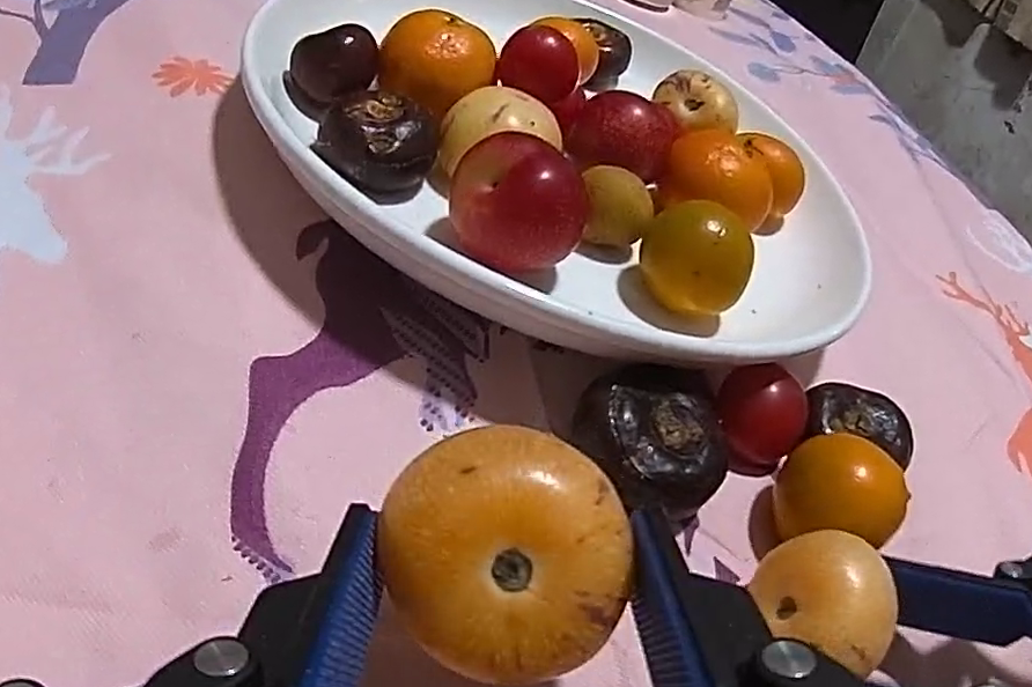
Q: Want the white oval plate @ x=812, y=273 closer to the image centre? Push it from which side, left or right? Format: JSON
A: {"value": "right"}
Q: If the photo were rotated a quarter turn clockwise, would the white oval plate @ x=812, y=273 end up nearer the bottom or top? Format: JSON
A: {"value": "bottom"}
